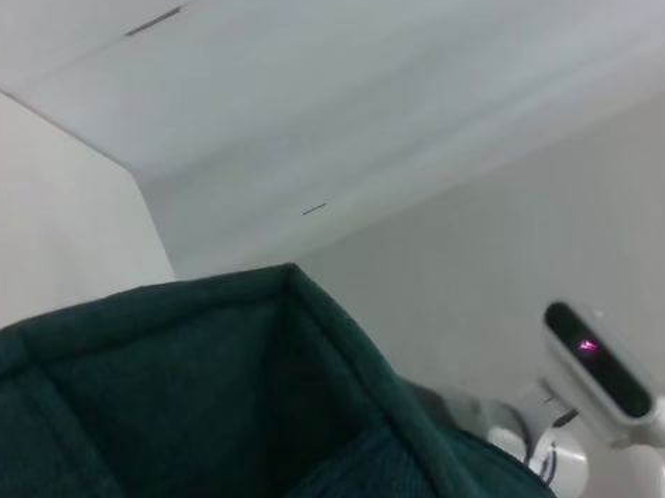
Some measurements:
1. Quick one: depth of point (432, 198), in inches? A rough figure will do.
64 in.
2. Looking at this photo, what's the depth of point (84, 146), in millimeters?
763 mm.
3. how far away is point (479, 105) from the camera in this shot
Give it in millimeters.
1159 mm.
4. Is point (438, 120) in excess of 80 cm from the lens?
Yes.
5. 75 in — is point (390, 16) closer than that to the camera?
Yes.
